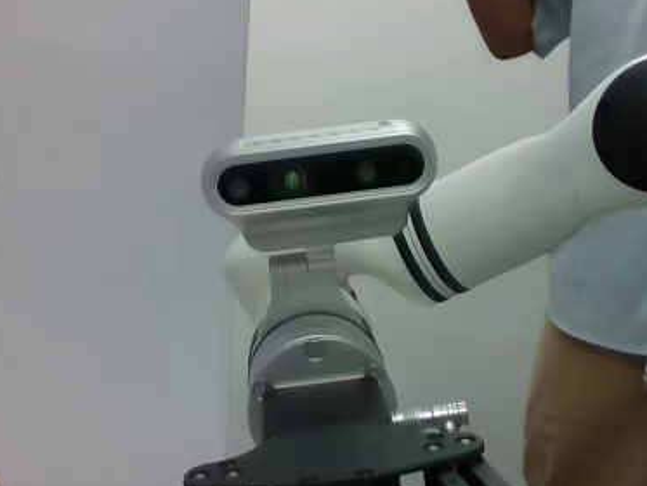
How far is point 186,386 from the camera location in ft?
2.749

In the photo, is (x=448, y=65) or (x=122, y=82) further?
(x=448, y=65)

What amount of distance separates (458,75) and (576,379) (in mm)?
872

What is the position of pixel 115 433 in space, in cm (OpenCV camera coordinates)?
(-16.6, 15.2, 83.8)

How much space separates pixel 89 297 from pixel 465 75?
1079 mm

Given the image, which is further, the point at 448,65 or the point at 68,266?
the point at 448,65

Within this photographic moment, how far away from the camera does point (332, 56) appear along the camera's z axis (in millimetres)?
1746

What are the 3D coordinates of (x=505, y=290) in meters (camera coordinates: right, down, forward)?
(0.318, 0.084, 1.850)

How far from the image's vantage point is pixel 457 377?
1856 millimetres

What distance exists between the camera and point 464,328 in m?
1.850

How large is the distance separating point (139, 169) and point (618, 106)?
43.4 cm

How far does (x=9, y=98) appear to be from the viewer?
804mm

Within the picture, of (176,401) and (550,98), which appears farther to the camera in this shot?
(550,98)

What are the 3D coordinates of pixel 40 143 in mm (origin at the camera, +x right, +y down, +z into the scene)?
(-216, -76, 809)

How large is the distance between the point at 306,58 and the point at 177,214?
0.967 m

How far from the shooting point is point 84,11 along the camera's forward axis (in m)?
0.800

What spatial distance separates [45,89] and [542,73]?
1141 millimetres

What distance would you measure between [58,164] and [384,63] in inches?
40.07

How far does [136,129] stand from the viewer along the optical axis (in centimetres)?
81.2

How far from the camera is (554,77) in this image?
177.9 cm

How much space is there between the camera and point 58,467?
838mm
